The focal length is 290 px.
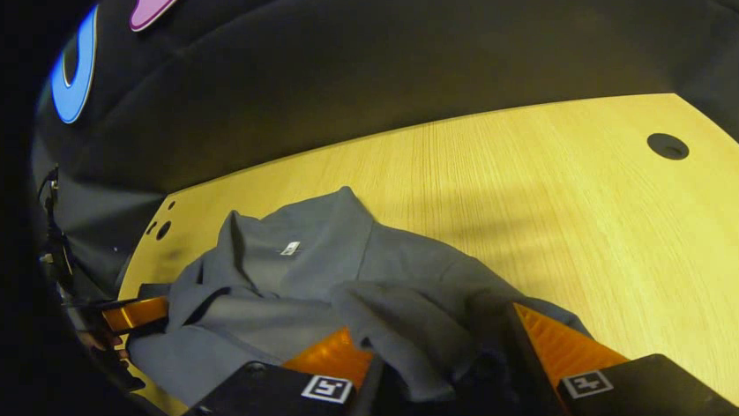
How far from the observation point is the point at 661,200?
153 mm

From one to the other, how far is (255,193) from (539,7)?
0.462 meters

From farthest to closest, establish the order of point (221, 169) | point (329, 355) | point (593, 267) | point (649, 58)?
1. point (221, 169)
2. point (649, 58)
3. point (593, 267)
4. point (329, 355)

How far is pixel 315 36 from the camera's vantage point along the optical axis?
24.2 centimetres

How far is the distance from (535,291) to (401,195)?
0.172 meters

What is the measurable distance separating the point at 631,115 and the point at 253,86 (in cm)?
50.2

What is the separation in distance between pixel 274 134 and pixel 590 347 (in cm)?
43.6

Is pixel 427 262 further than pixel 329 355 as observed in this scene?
Yes

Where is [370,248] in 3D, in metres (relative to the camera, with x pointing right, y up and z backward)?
(0.000, -0.039, -0.245)

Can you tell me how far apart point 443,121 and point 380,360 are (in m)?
0.352

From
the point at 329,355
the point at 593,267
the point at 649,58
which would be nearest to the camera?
the point at 329,355

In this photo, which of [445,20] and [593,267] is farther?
[445,20]

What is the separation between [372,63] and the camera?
0.907 ft

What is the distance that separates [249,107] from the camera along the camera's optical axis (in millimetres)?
340

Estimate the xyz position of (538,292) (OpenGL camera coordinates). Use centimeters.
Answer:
(11.6, -7.2, -16.8)

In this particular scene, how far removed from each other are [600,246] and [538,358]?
152 mm

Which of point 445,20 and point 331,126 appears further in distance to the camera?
point 331,126

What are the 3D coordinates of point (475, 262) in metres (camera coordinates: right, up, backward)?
(0.075, -0.046, -0.191)

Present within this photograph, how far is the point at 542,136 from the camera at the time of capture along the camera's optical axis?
0.903 feet

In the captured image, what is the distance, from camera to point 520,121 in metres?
0.308

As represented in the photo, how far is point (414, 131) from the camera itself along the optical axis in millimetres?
370

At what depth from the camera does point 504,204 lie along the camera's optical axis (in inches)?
9.22

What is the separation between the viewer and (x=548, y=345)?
8.2 centimetres
